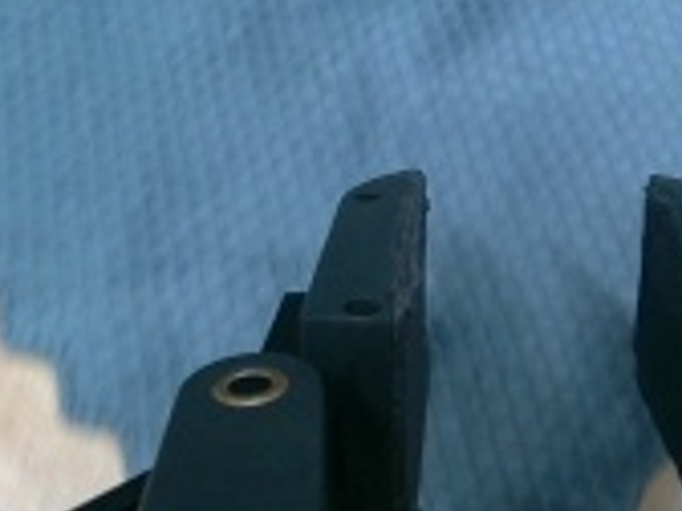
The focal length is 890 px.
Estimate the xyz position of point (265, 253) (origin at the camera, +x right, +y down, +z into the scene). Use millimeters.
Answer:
(-9, 0, 119)

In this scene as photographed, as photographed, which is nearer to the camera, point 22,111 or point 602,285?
point 602,285

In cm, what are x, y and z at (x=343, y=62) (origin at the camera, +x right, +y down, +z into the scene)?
(0.1, -2.9, 13.2)

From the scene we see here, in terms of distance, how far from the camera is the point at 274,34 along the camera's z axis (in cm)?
13.6

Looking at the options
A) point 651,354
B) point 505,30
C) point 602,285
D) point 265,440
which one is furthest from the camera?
point 505,30

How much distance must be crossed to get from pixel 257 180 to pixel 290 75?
0.018m

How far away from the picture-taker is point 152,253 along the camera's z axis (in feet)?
0.397

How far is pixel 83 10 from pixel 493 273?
7.8cm

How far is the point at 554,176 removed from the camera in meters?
0.120

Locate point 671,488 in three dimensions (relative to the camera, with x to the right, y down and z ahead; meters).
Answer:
(0.038, 0.027, 0.099)

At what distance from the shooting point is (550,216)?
117 millimetres

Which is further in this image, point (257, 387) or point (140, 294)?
point (140, 294)

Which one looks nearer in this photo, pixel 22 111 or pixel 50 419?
pixel 50 419

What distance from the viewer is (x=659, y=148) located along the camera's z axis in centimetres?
12.0

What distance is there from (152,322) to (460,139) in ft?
0.158

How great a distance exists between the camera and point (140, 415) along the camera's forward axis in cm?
11.1

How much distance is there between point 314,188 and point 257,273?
0.048 feet

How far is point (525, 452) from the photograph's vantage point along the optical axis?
0.338 ft

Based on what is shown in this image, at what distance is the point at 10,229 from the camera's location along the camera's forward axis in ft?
0.412

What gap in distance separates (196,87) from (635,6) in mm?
68

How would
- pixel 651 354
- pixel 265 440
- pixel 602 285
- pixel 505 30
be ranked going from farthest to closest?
pixel 505 30 → pixel 602 285 → pixel 651 354 → pixel 265 440

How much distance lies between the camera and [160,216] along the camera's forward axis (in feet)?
0.405

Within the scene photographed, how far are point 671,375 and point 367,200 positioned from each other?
0.034 metres
